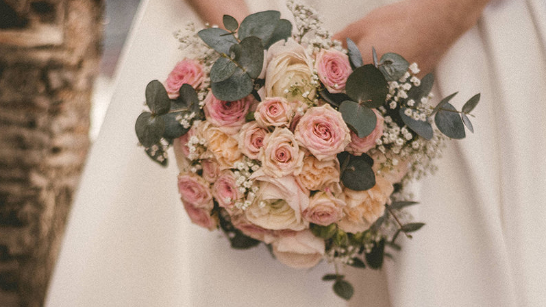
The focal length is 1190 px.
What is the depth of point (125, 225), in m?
1.062
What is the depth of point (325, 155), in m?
0.890
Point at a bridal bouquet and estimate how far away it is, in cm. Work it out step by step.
Location: (298, 138)
Opposite edges: (147, 87), (421, 175)
Span in pixels = sqrt((421 - 147)**2 + (175 - 87)**2) = 288 px
True span ~ 22.0 cm
Depth = focal length * true span / span in pixels = 1190 * 22.0 / 288 = 90.9 cm
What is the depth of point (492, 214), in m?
0.978
